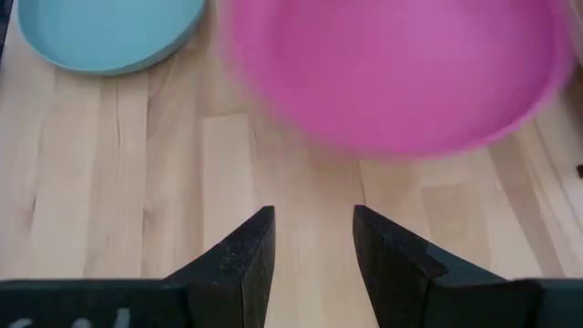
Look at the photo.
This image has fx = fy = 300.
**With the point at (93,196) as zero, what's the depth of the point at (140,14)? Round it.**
Around 5 cm.

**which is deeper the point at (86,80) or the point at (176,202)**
The point at (86,80).

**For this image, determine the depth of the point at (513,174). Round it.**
Around 24 cm.

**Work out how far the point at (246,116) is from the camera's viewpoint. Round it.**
Around 26 cm.

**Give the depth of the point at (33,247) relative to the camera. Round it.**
Around 23 cm.

